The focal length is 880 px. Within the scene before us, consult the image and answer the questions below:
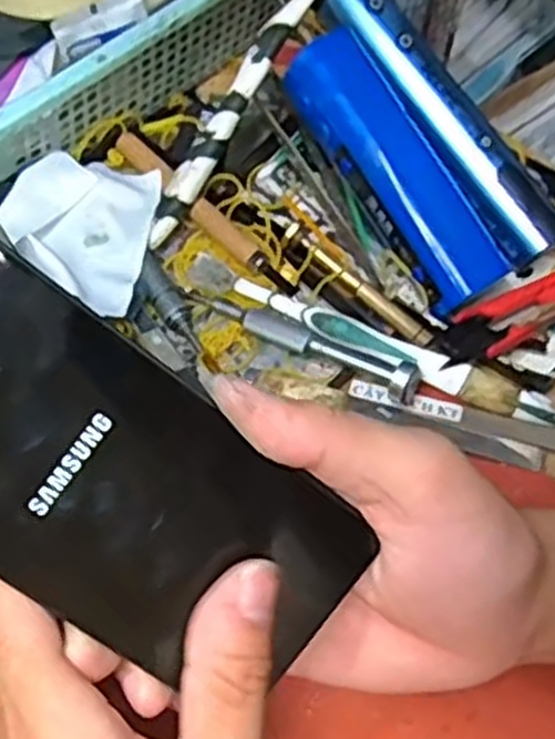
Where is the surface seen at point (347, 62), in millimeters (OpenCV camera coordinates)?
(30, -132, 400)

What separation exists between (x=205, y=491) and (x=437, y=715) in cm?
14.1

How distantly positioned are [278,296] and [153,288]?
57 mm

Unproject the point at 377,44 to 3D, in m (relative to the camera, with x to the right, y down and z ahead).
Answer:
(0.044, -0.144, 0.414)

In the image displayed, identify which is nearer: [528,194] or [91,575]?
[91,575]

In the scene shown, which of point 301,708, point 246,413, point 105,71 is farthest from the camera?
point 105,71

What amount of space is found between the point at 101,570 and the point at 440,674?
0.375ft

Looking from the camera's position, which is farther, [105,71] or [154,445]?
[105,71]

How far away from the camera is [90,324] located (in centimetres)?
23.3

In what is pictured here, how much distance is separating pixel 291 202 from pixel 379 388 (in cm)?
11.4

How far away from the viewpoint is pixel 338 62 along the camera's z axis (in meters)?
0.399

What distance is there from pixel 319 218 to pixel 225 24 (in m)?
0.109

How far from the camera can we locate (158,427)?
24.0 cm

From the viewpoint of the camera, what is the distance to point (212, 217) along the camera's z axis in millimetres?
418

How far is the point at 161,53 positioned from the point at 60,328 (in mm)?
243

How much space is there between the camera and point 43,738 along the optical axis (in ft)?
0.722

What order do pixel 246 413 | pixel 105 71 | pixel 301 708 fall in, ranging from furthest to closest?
pixel 105 71, pixel 301 708, pixel 246 413

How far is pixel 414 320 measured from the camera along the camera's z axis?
400mm

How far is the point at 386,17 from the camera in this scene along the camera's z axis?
0.414 metres

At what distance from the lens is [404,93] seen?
40.8 cm

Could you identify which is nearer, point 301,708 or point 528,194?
point 301,708

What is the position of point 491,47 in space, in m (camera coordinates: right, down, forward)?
(0.144, -0.217, 0.632)

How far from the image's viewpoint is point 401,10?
0.422m
